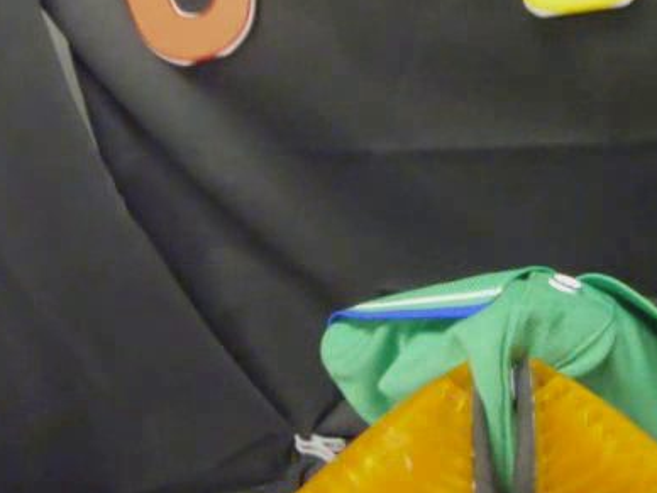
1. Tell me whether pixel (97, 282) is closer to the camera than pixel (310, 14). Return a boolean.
false
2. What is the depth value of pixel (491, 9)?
around 504 mm
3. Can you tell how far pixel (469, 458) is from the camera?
around 103 mm
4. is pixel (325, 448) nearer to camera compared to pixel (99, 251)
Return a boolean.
false
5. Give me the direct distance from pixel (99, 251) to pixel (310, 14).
around 621 mm
